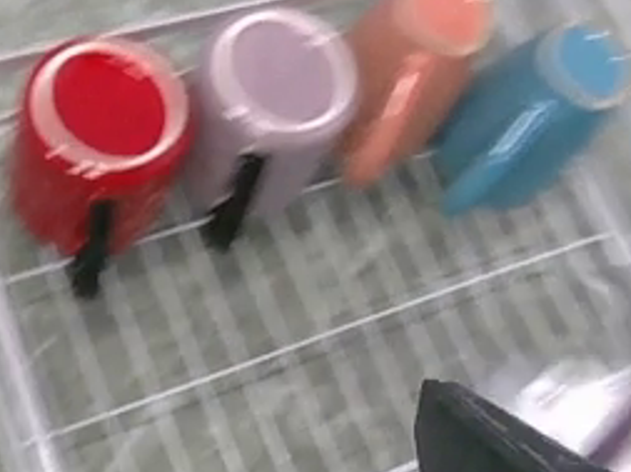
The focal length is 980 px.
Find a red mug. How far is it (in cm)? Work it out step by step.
Pixel: (103, 113)
Endpoints: (52, 243), (138, 43)
Span in pixels = √((138 − 52)² + (243 − 43)²) = 218 px
True span ≈ 11.0 cm
Distance = focal length × true span ÷ span in pixels = 980 × 11.0 ÷ 218 = 49.4 cm
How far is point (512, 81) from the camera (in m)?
0.538
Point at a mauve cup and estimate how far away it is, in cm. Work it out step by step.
Pixel: (275, 88)
Endpoints: (202, 209), (317, 21)
Span in pixels = √((317 − 202)² + (209 − 21)²) = 220 px
True span ≈ 11.6 cm
Distance = focal length × true span ÷ span in pixels = 980 × 11.6 ÷ 220 = 51.7 cm
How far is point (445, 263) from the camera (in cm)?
63.3
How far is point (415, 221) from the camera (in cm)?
63.9
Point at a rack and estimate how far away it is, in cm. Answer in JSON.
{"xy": [185, 418], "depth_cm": 55.6}
